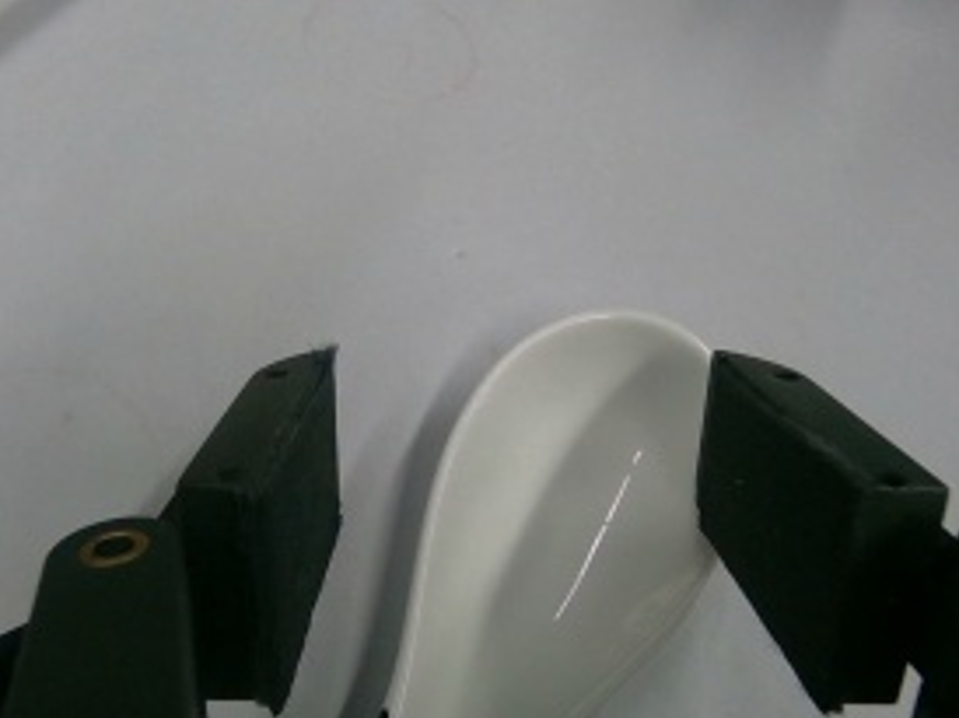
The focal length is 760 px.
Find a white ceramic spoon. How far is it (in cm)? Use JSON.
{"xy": [554, 555], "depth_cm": 10.1}
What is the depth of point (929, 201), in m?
0.183
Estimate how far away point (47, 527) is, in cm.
10.9
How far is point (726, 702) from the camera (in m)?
0.115
